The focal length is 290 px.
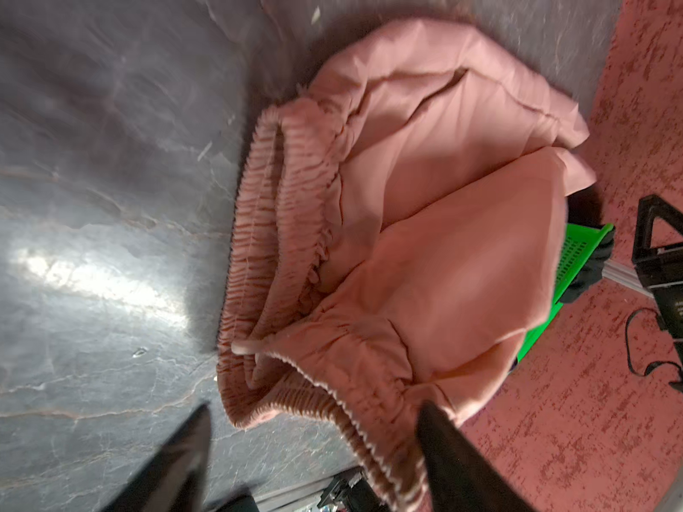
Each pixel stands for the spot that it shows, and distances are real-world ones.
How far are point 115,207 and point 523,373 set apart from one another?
0.984 meters

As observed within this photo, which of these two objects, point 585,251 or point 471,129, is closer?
point 471,129

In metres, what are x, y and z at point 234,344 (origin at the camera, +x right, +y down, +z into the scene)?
(-0.064, 0.049, 0.166)

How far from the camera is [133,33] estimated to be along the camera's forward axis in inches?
3.58

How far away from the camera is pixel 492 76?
0.760 feet

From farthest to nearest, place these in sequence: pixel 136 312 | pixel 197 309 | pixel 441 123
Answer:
pixel 441 123 → pixel 197 309 → pixel 136 312

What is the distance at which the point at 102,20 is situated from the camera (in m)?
0.085

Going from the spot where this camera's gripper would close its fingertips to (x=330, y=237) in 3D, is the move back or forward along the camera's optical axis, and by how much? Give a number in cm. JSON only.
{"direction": "forward", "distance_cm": 8.2}

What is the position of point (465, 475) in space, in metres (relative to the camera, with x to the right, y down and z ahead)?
(0.032, 0.054, 0.079)

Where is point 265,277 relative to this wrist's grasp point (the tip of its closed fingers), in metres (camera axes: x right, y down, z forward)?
(-0.037, -0.038, 0.077)

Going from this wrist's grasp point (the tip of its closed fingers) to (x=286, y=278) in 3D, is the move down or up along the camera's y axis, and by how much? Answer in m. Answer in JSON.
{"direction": "up", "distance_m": 0.038}

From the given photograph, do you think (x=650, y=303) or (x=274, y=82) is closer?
(x=274, y=82)

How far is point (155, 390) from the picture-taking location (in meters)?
0.167

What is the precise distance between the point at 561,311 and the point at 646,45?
2.053 feet

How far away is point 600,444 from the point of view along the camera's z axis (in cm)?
73.2

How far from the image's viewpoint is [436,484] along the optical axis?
0.087 meters

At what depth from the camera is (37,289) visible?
0.340ft

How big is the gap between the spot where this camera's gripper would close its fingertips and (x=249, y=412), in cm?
10.8

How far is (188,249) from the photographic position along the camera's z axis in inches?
5.51

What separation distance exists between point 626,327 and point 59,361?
1.080 metres

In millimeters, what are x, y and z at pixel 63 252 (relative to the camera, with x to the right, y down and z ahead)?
(-111, -1, 104)

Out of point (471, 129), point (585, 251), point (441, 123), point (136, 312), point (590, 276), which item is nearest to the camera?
point (136, 312)

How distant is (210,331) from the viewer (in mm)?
175

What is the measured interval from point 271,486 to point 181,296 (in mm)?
332

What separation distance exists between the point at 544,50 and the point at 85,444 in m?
0.469

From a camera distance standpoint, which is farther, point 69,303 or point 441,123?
point 441,123

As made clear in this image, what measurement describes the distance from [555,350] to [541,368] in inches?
2.35
